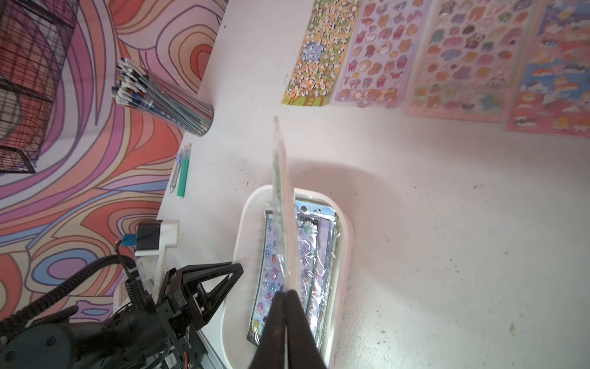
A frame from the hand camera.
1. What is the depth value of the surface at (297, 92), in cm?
38.2
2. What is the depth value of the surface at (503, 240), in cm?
20.4
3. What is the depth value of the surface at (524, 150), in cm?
20.7
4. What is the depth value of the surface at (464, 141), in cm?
23.4
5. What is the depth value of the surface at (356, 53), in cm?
32.9
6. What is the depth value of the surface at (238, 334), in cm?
32.7
